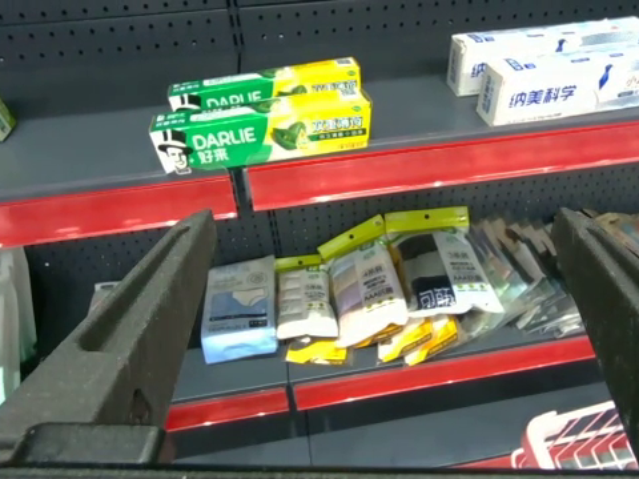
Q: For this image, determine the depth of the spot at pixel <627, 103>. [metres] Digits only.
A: 0.427
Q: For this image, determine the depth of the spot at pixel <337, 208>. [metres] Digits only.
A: 0.816
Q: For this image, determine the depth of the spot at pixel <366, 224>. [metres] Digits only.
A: 0.819
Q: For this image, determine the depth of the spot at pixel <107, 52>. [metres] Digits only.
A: 0.604
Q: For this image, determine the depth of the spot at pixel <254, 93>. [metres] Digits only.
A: 0.421
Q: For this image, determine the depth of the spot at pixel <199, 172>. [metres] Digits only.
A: 0.393
